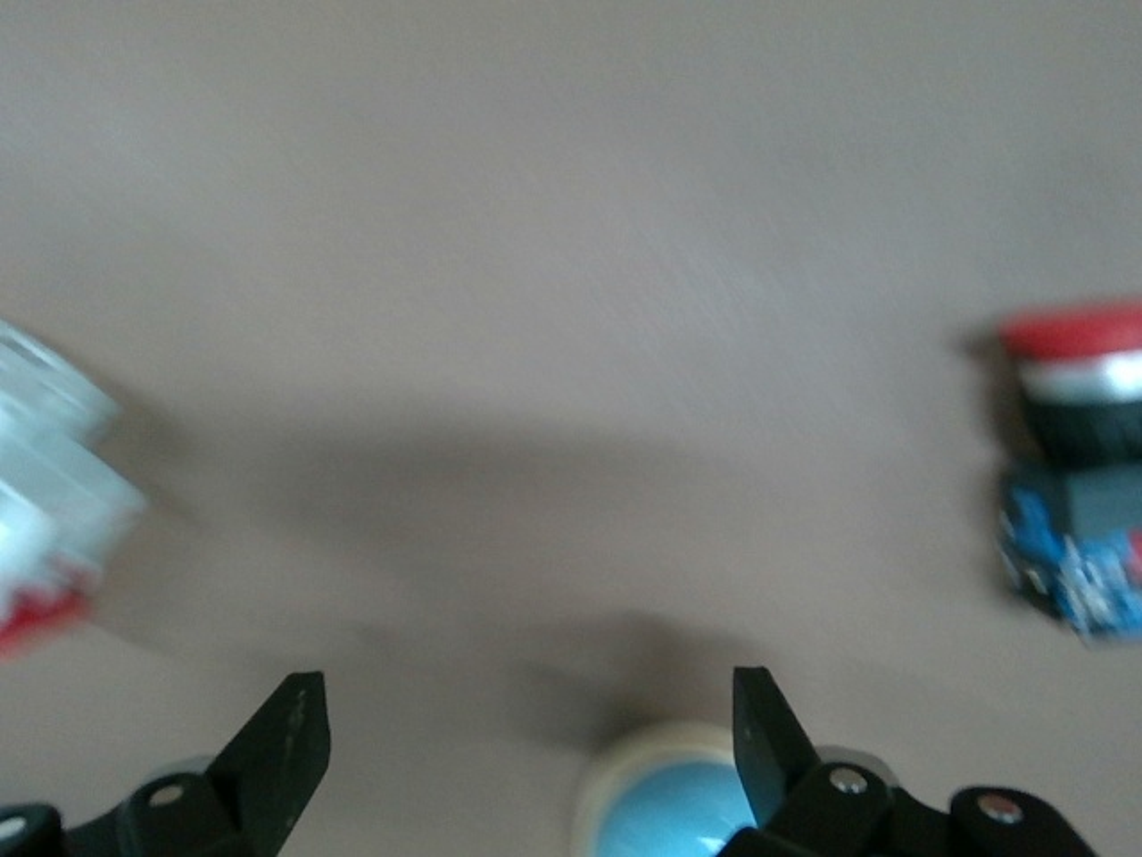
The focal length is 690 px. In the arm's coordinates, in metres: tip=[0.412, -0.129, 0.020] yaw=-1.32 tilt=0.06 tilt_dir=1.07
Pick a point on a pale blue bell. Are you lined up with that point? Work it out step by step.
Pale blue bell: at (671, 813)
Where the gripper would land: (541, 631)
Offset right in the image ≈ 0.035 m
Offset up in the image ≈ -0.042 m
Image right, in the arm's axes = (cos(yaw), sin(yaw)) = (cos(-1.32), sin(-1.32)) = (0.248, -0.969)
Image up, in the arm's axes = (-sin(yaw), cos(yaw)) = (0.969, 0.248)
Move = offset right · image right + offset up · image up = 0.035 · (0.248, -0.969) + (-0.042) · (0.969, 0.248) = (-0.032, -0.044) m
Goal = tip + move = (0.412, -0.129) + (-0.032, -0.044) = (0.380, -0.173) m
Distance to move = √((-0.032)² + (-0.044)²) = 0.054 m
Lined up (within 0.02 m)? 0.054 ≥ 0.02, so no
